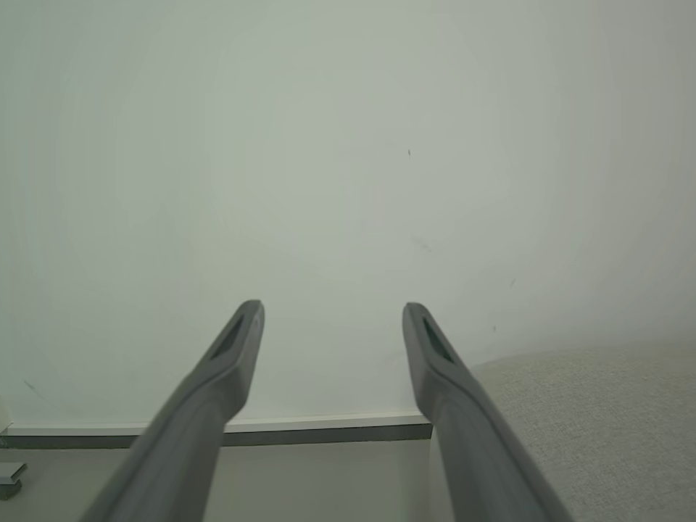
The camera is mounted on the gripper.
lens-to-surface at x=65, y=128 distance (mm): 605
measured distance the surface at x=163, y=385 to the surface at x=631, y=370 (mm): 810
closest between the surface at x=77, y=321 and the surface at x=631, y=370: surface at x=631, y=370
the surface at x=587, y=394 depth from viewpoint (mm): 345
